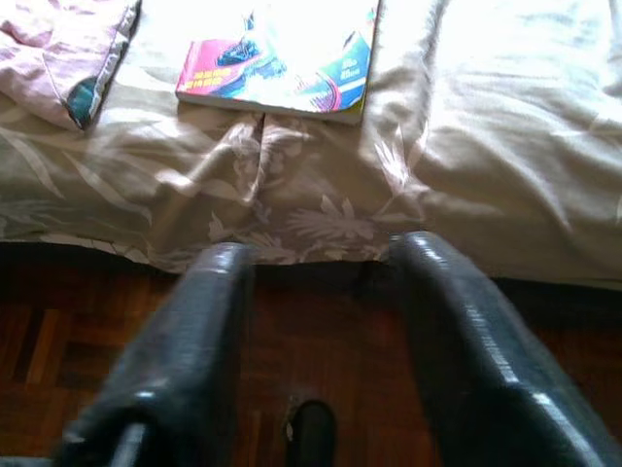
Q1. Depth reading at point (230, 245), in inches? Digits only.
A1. 3.5

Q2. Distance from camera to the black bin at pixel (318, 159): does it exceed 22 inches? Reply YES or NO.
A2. Not in this picture.

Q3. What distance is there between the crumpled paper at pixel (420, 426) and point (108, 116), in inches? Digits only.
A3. Not in frame.

